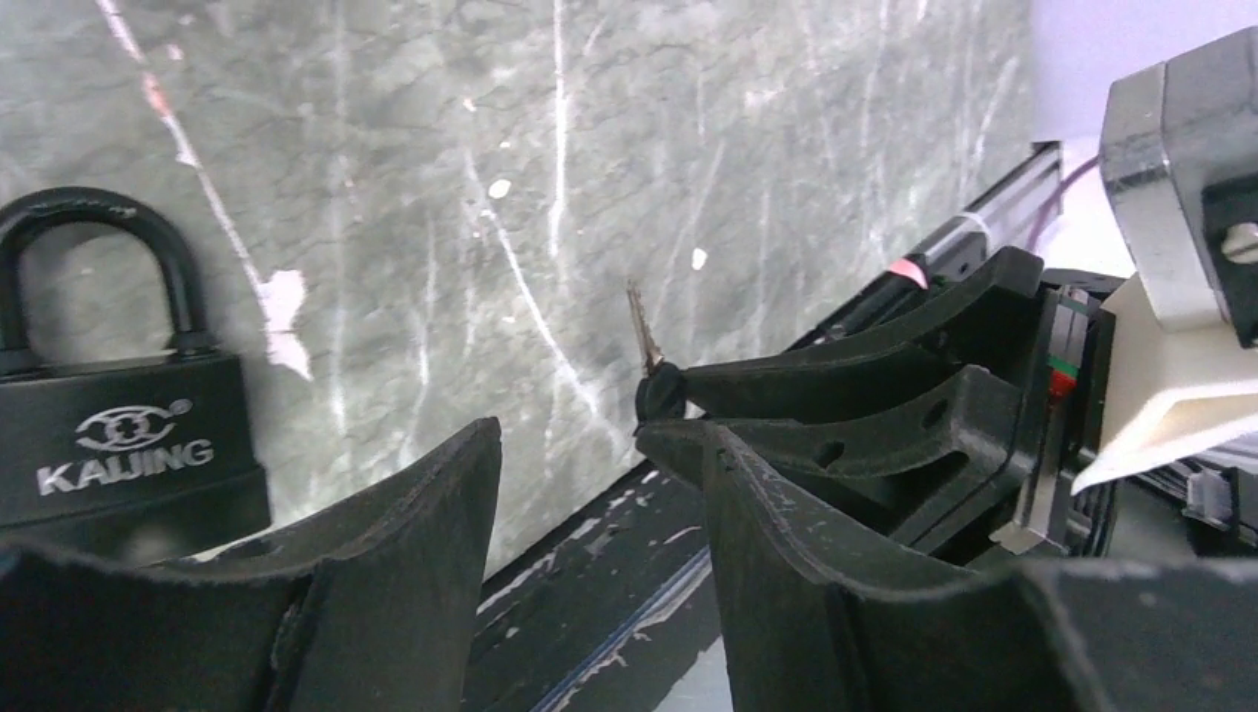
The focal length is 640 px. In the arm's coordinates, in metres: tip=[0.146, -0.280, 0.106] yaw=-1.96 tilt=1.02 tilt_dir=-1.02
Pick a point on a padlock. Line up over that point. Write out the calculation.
Padlock: at (132, 475)
Going straight down, the gripper lands at: (420, 384)
Offset right in the image ≈ -0.081 m
Offset up in the image ≈ -0.010 m
Image right, in the arm's axes = (cos(yaw), sin(yaw)) = (cos(-1.96), sin(-1.96)) = (-0.379, -0.925)
Image up, in the arm's axes = (-sin(yaw), cos(yaw)) = (0.925, -0.379)
Move = offset right × image right + offset up × image up = -0.081 × (-0.379, -0.925) + (-0.010) × (0.925, -0.379) = (0.021, 0.079) m
New position = tip + move = (0.146, -0.280) + (0.021, 0.079) = (0.167, -0.201) m
Distance to move = √(0.021² + 0.079²) = 0.082 m
Lined up already (within 0.02 m)? 0.082 ≥ 0.02, so no
